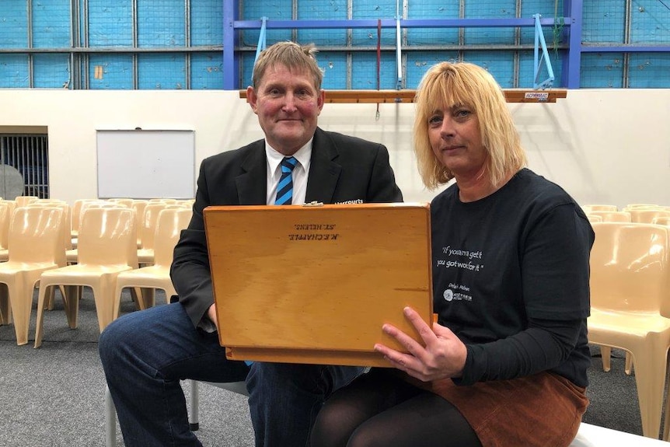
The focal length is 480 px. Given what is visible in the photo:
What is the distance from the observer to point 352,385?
1.06 metres

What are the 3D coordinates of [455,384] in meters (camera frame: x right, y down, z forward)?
(0.22, 0.30, 0.90)

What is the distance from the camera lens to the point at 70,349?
114 inches

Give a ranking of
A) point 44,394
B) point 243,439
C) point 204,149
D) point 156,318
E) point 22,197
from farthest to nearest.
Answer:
1. point 204,149
2. point 22,197
3. point 44,394
4. point 243,439
5. point 156,318

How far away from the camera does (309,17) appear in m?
8.18

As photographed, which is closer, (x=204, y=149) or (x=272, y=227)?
(x=272, y=227)

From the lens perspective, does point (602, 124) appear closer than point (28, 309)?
No

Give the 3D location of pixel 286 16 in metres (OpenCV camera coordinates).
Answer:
(-0.83, -3.52, 8.24)

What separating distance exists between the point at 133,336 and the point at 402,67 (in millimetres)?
7651

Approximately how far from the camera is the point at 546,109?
6.97m

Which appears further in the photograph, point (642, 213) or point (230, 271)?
point (642, 213)

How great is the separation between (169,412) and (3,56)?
9898mm

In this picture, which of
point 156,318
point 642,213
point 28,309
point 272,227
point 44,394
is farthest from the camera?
point 642,213

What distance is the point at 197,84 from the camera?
27.5 feet

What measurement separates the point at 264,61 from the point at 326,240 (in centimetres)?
70

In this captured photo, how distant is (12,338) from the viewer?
311cm

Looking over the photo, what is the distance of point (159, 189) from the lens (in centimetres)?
758

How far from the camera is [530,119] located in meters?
6.98

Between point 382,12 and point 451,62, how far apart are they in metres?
7.61

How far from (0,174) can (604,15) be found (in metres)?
10.7

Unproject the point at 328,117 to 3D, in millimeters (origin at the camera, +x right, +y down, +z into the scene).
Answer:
(-99, -1592, 7285)

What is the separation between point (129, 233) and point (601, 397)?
2.92 metres

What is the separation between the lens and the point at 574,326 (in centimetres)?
91
